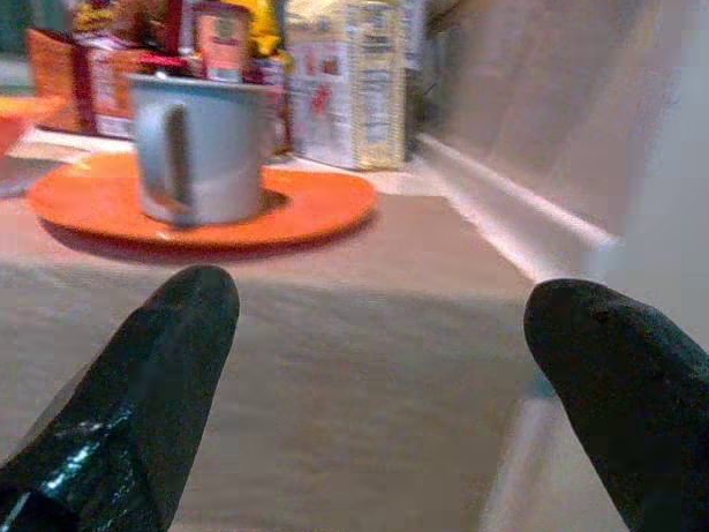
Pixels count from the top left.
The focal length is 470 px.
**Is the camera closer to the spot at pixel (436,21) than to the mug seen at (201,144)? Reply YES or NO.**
NO

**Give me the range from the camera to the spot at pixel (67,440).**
5.3 cm

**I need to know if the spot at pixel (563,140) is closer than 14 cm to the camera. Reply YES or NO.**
NO

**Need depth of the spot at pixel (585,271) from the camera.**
22.7 cm

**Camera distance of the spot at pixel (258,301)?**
22.7 cm

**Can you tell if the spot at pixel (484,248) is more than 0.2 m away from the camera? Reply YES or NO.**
YES

